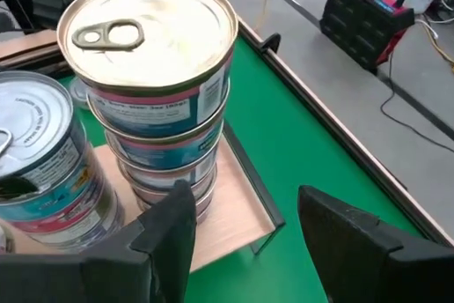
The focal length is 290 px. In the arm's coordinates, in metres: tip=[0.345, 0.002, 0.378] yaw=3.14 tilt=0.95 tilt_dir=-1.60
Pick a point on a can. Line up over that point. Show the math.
Can: at (145, 37)
Where the gripper would land: (221, 301)
Gap right in the image ≈ -0.050 m
Gap up in the image ≈ 0.077 m
Image right, in the arm's axes = (cos(yaw), sin(yaw)) = (cos(3.14), sin(3.14)) = (-1.000, 0.002)
Image up, in the arm's axes = (-sin(yaw), cos(yaw)) = (-0.002, -1.000)
Move = gap right * image right + gap up * image up = -0.050 * (-1.000, 0.002) + 0.077 * (-0.002, -1.000) = (0.050, -0.077) m
New position = tip + move = (0.345, 0.002) + (0.050, -0.077) = (0.395, -0.075) m
Length of the move = sqrt(0.050^2 + (-0.077)^2) = 0.092 m
Lined up before the move (within 0.02 m)? 0.092 >= 0.02, so no
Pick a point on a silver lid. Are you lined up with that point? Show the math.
Silver lid: at (4, 113)
Where the gripper would land: (221, 301)
Gap right in the image ≈ -0.148 m
Gap up in the image ≈ 0.071 m
Image right, in the arm's axes = (cos(yaw), sin(yaw)) = (cos(3.14), sin(3.14)) = (-1.000, 0.002)
Image up, in the arm's axes = (-sin(yaw), cos(yaw)) = (-0.002, -1.000)
Move = gap right * image right + gap up * image up = -0.148 * (-1.000, 0.002) + 0.071 * (-0.002, -1.000) = (0.148, -0.071) m
New position = tip + move = (0.345, 0.002) + (0.148, -0.071) = (0.493, -0.069) m
Length of the move = sqrt(0.148^2 + (-0.071)^2) = 0.164 m
Lined up (within 0.02 m)? 0.164 >= 0.02, so no
